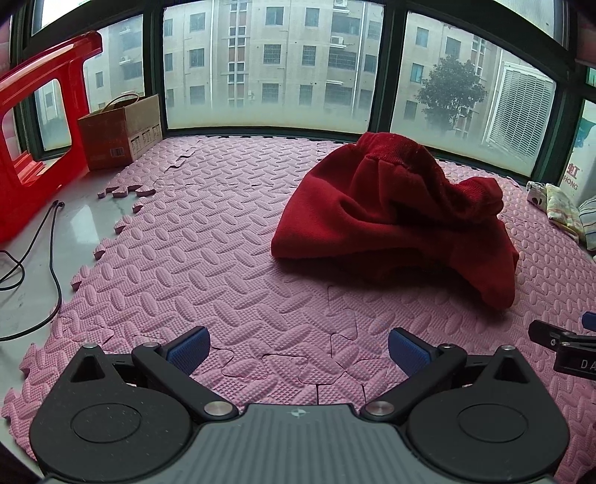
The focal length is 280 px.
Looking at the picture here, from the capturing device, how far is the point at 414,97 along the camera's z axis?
0.580m

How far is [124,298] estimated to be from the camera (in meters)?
0.227

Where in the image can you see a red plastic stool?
[40, 123]

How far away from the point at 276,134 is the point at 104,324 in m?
0.608

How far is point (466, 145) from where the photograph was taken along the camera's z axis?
65.1 cm

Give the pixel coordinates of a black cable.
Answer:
[51,260]

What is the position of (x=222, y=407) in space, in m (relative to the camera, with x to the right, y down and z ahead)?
(-0.019, 0.036, 0.060)

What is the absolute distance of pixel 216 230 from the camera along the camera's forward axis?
0.321 m

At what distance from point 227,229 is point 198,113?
0.518m

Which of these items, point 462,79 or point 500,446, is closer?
point 500,446

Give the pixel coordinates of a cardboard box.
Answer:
(120, 132)

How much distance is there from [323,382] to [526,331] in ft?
0.763

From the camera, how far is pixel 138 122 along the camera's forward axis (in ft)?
1.624

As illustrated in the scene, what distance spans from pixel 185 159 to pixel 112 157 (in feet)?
0.649

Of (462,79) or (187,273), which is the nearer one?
(187,273)

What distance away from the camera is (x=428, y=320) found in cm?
23.0

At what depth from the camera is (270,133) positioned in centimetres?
65.2

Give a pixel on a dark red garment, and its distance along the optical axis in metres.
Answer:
(395,220), 0.262 metres

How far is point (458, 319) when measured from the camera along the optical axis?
9.18 inches

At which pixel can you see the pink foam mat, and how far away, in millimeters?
(208, 238), 306 millimeters

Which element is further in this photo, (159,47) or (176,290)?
(159,47)

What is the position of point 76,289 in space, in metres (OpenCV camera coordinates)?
(-0.251, 0.030, 0.235)
